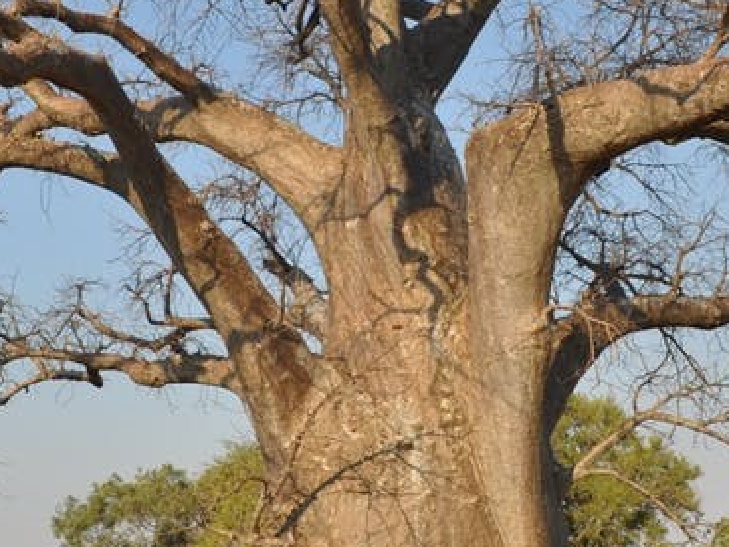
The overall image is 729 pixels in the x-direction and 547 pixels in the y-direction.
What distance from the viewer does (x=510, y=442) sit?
7.39 m

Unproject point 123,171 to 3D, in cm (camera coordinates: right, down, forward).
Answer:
(-120, -51, 798)

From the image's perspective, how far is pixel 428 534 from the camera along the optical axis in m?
7.26

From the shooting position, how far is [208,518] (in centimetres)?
733

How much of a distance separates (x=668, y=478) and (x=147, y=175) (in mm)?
11444

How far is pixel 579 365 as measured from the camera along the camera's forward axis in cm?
786

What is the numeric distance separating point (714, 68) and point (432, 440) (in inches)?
83.1

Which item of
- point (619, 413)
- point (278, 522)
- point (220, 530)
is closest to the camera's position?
point (220, 530)

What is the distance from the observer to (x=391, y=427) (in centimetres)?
747

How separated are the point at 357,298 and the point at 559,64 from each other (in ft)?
5.60

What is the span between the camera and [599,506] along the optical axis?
57.8ft

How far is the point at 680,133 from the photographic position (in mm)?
7430

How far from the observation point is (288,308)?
845cm

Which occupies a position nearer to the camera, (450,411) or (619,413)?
(450,411)

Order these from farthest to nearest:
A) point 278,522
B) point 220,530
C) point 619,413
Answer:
1. point 619,413
2. point 278,522
3. point 220,530

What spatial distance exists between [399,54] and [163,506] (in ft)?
52.8

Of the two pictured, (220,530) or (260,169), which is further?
(260,169)

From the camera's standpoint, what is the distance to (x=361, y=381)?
760cm

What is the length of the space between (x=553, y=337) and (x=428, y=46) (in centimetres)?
172

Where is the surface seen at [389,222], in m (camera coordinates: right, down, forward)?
(0.12, -0.24, 7.75)

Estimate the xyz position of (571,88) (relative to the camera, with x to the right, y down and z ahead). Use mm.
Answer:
(1038, -929, 8061)

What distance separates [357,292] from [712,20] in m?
2.53
